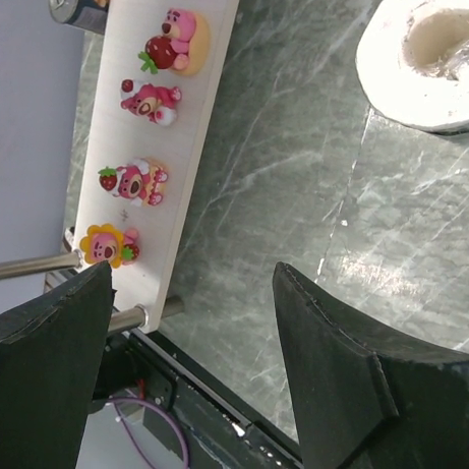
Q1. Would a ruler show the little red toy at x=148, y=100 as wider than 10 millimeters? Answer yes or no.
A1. yes

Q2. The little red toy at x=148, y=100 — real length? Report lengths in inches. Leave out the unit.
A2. 2.2

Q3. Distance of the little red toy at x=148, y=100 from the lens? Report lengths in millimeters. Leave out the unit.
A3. 409

